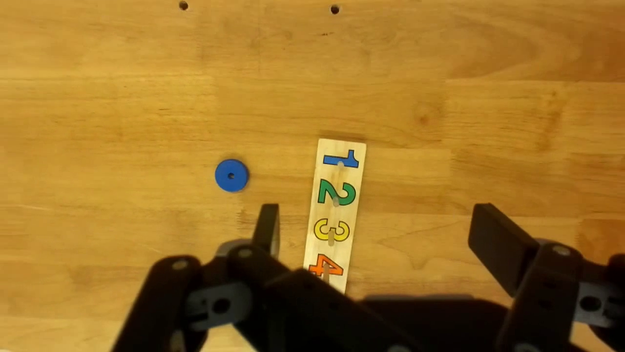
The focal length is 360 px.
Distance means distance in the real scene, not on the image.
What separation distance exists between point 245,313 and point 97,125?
38.8cm

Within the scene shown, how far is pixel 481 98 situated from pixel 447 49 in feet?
0.21

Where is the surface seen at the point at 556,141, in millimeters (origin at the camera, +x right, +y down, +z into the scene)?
(269, -40, 396)

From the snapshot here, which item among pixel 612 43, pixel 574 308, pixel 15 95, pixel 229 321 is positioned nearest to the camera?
pixel 574 308

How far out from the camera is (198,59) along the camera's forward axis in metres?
0.39

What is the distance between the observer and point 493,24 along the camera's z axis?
0.38 meters

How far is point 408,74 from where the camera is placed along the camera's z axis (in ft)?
1.27

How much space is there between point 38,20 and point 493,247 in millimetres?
491

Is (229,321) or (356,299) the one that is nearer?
(229,321)

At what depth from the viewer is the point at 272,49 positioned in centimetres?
38.9

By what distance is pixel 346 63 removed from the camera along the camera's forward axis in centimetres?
38.9

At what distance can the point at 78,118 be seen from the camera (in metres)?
0.41

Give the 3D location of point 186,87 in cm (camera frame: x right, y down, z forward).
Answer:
(-14.1, -10.0, 40.0)

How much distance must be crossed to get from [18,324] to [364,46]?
556 mm

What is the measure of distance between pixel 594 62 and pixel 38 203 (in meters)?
0.65

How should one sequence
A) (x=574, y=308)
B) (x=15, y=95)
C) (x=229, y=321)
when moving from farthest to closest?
(x=15, y=95) > (x=229, y=321) > (x=574, y=308)

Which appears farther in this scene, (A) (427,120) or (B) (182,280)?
(A) (427,120)

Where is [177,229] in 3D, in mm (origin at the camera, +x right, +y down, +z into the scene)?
(-164, 63, 433)

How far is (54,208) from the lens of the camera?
0.43 meters

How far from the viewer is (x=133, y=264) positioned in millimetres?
444

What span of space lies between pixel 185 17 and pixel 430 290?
41.9cm

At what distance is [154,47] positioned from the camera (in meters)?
0.39
